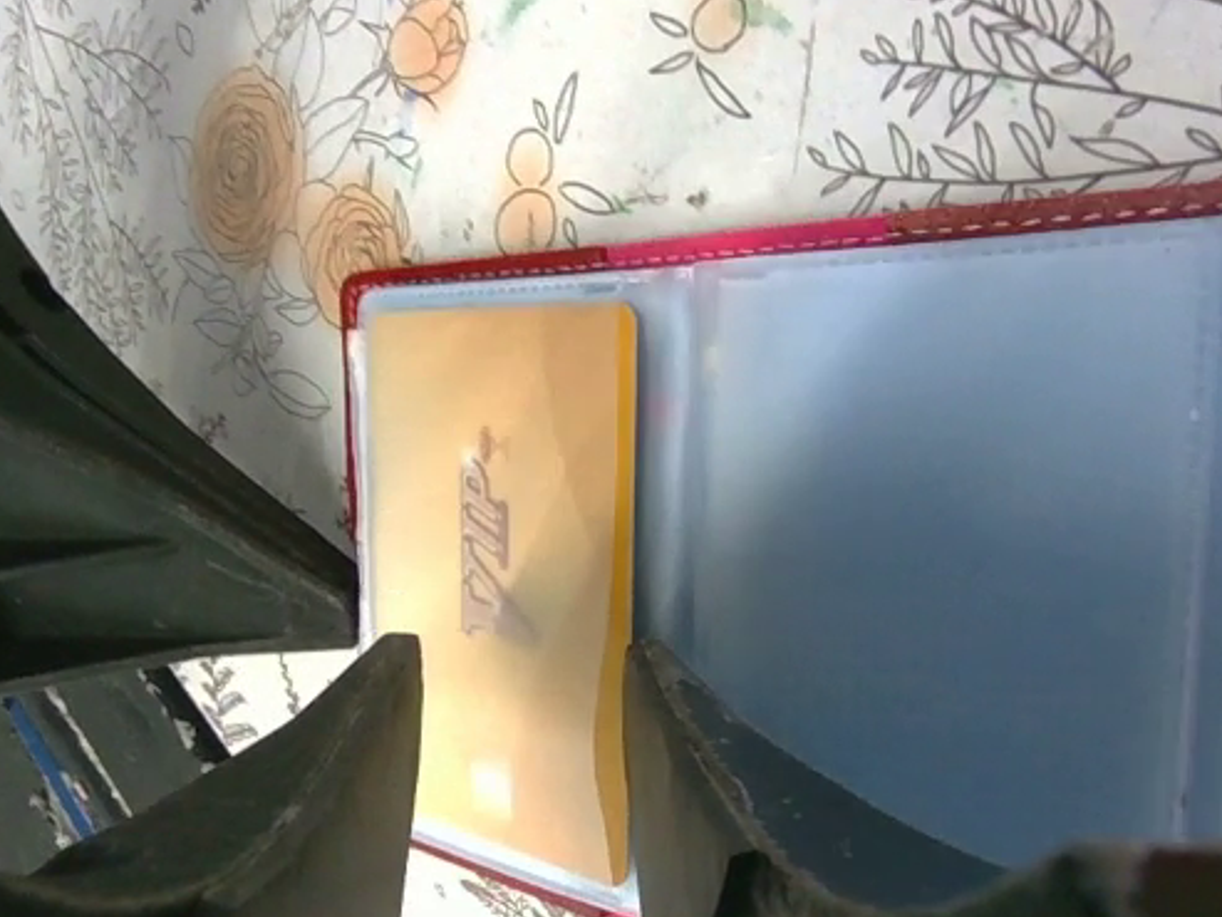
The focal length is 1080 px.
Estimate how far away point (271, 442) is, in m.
0.22
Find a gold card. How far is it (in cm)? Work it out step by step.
Position in the image: (496, 385)
Endpoints: (498, 308), (498, 841)
Size in pixels = 841 - 308 = 533 px
True size ≈ 8.5 cm
Depth = focal length · true size / size in pixels = 1080 · 8.5 / 533 = 17.2 cm
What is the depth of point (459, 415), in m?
0.17
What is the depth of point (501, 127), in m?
0.17
